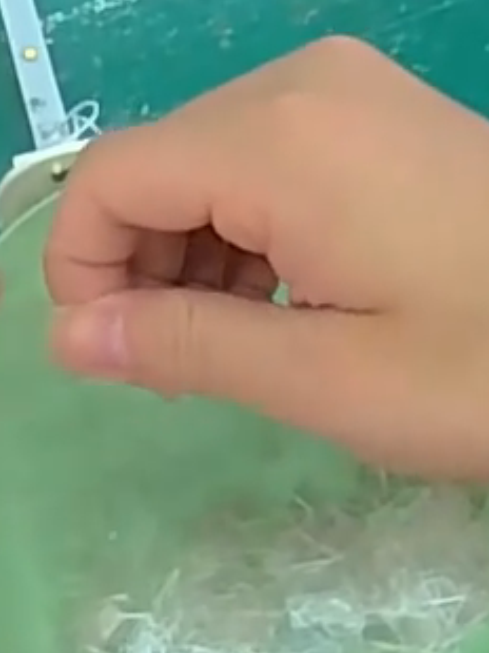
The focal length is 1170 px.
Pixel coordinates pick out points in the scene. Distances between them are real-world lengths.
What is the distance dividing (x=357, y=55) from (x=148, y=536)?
0.13 metres

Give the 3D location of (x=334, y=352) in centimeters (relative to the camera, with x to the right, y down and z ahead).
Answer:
(1.5, 0.4, 20.4)

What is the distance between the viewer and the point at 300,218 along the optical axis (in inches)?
7.81

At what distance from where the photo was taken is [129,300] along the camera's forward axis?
22.3 centimetres

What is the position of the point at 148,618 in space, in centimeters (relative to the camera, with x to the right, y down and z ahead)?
(-2.2, 6.6, 28.0)

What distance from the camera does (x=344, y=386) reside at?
20.5 centimetres

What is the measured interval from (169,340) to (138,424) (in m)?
0.09

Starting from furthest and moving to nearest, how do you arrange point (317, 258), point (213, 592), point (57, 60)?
point (57, 60), point (213, 592), point (317, 258)

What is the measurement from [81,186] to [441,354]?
0.07 metres

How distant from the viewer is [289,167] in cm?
19.8

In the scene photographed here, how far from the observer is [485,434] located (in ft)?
0.66

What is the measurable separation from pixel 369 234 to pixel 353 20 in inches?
6.72

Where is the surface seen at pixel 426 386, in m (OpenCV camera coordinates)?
(0.031, 0.010, 0.201)

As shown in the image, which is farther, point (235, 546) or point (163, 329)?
point (235, 546)

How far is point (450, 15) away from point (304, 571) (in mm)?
170

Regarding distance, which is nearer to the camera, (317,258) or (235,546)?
(317,258)

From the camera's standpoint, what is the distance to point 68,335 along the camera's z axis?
22.2cm

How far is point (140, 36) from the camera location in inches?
13.67

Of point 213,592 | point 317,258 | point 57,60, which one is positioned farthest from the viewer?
point 57,60

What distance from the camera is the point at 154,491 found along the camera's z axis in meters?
0.30

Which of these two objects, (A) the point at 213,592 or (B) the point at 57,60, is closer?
(A) the point at 213,592

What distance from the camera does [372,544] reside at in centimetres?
28.2
